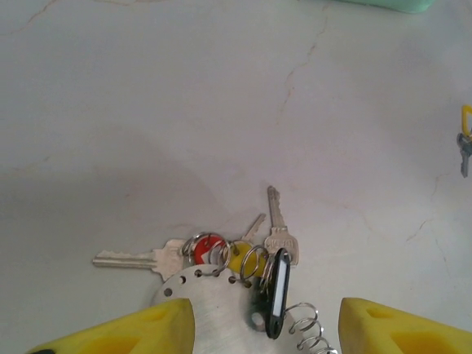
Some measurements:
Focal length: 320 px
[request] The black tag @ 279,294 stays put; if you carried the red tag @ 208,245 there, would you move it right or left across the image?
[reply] right
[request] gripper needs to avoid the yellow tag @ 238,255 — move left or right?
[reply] right
